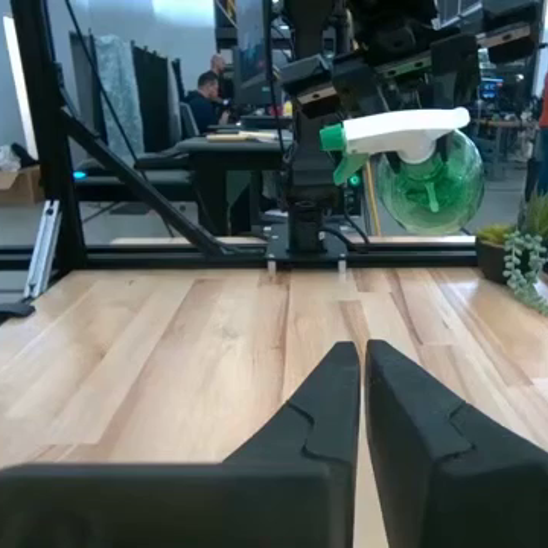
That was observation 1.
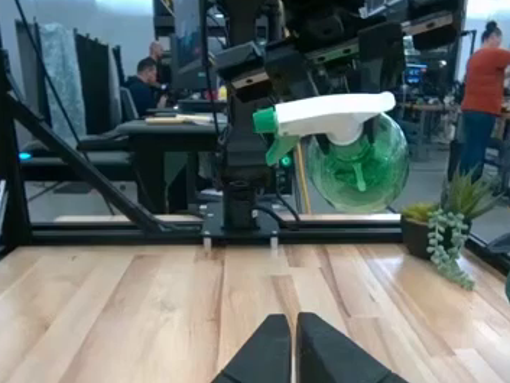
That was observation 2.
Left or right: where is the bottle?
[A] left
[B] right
[B]
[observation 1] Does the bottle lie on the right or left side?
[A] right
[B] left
[A]
